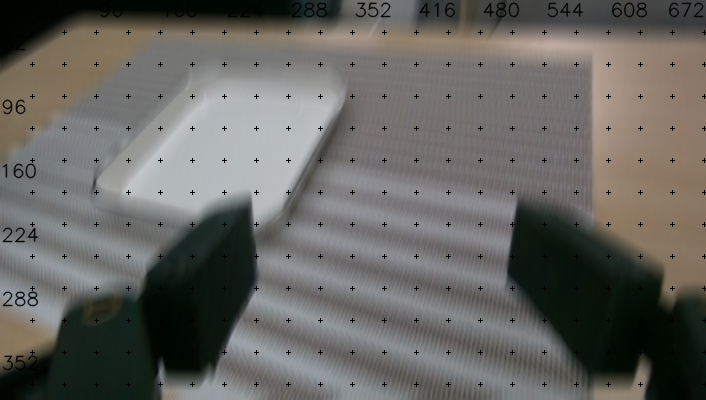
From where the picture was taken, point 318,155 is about 10.0 inches away.
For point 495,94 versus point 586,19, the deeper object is point 586,19.
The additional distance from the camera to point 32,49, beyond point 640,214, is 10.7 inches.
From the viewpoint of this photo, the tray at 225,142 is 11.0 inches away.
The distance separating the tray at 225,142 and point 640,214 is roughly 10.7 inches.
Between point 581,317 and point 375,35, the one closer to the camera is point 581,317.
